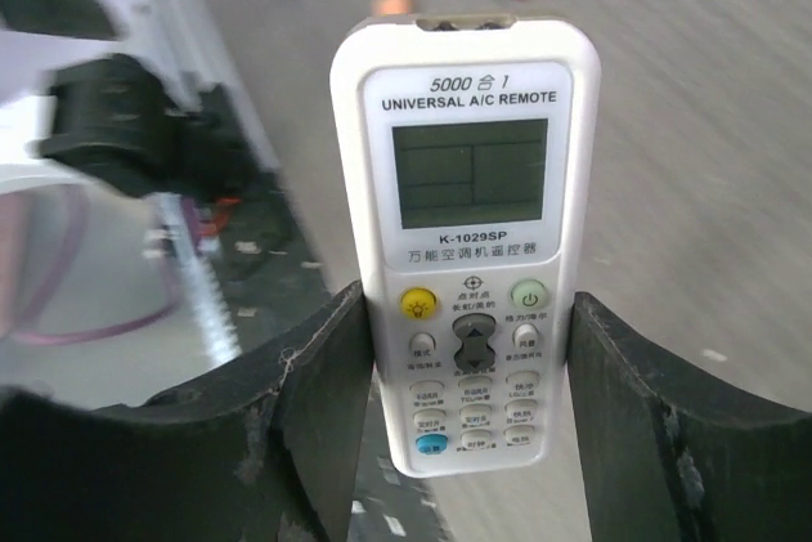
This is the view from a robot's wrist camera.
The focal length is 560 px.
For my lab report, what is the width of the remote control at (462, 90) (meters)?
0.047 meters
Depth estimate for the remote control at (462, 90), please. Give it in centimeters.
9.8 centimeters
